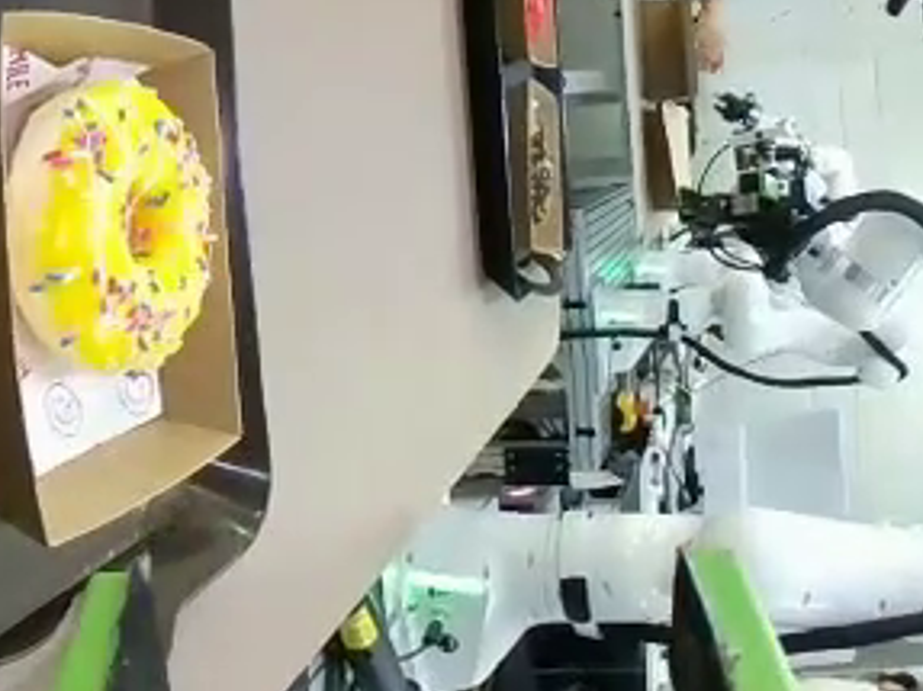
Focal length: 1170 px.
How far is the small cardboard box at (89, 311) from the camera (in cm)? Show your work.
Real size ≈ 15.5 cm
Edges: (71, 16), (103, 523)
Apparent size = √((103 - 71)² + (523 - 16)²) = 508 px
Distance = focal length · real size / apparent size = 1170 · 15.5 / 508 = 35.7 cm
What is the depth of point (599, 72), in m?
2.972
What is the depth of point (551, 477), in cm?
274.7
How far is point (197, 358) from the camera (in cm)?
41.8
